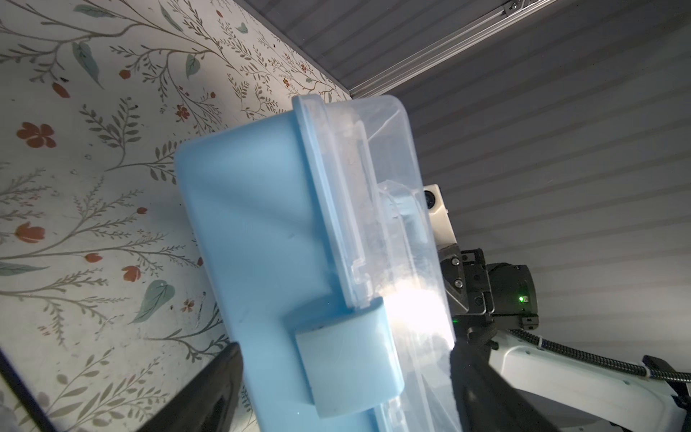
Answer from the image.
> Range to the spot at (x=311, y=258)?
About 11 cm
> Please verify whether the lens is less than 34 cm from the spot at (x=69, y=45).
Yes
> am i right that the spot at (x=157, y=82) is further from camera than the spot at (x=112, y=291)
Yes
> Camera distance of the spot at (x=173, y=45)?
About 25 cm
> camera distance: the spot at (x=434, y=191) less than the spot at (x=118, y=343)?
No
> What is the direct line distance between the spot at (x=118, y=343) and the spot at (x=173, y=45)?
About 27 cm
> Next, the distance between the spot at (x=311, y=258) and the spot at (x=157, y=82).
About 25 cm
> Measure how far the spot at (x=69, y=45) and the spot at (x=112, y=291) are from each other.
About 17 cm
